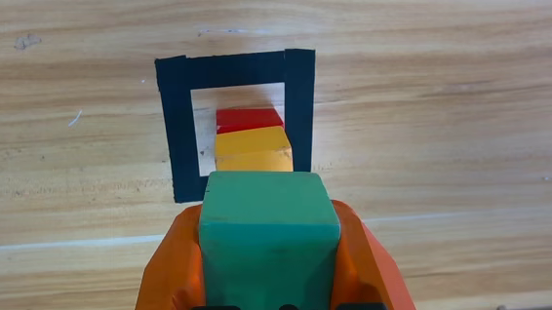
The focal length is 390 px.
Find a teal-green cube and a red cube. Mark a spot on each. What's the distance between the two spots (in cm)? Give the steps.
Teal-green cube: pixel (269, 226), depth ~ 11.2 cm
Red cube: pixel (230, 119), depth ~ 23.7 cm
Offset in the image plane ~ 5.8 cm
Depth offset = 23.7 - 11.2 = 12.5 cm
Straight-line distance = sqrt(offset in the image plane**2 + depth offset**2) = sqrt(5.8**2 + 12.5**2) = 13.8 cm
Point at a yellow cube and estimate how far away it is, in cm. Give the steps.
Location: (260, 148)
Edge pixels: (215, 149), (291, 149)
Span in the image = 291 - 215 = 76 px
True span ~ 4.0 cm
Distance = focal length * true span / span in the image = 390 * 4.0 / 76 = 20.5 cm
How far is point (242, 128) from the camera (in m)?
0.226
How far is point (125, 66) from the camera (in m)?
0.244
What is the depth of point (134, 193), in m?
0.284
